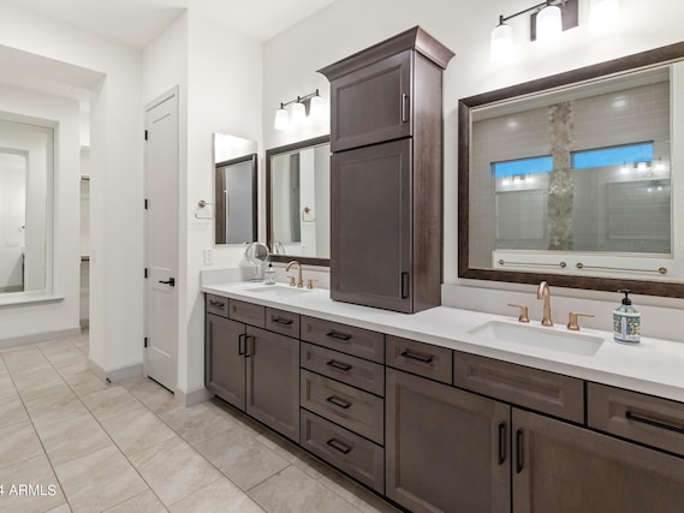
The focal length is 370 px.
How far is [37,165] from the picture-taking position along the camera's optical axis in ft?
15.3

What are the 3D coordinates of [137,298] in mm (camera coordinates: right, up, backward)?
(-1853, -384, -3451)

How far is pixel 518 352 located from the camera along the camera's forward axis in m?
1.25

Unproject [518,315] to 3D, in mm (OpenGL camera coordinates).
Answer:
(878, -293, -1808)

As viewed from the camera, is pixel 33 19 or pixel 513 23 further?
pixel 33 19

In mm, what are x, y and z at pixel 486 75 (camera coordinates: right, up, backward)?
(759, 951, -1919)

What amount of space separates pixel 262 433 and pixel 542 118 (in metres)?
2.43

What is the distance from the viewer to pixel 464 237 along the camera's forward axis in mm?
2001

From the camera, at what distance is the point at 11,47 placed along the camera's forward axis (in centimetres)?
278

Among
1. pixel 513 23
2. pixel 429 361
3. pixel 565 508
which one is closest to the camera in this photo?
pixel 565 508

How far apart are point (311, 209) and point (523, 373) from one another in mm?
1990

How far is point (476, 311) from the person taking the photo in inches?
76.4

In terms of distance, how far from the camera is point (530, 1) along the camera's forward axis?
1.75 m

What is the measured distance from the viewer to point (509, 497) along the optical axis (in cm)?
127

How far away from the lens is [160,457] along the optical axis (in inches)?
86.0

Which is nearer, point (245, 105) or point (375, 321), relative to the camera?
point (375, 321)

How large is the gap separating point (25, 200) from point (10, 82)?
1.39m

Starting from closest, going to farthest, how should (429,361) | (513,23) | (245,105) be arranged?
(429,361)
(513,23)
(245,105)

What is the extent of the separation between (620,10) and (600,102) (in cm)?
38

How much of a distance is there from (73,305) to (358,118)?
452 centimetres

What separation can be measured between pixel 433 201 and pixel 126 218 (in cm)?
276

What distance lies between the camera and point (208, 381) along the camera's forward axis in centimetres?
286

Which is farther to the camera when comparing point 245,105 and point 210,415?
point 245,105
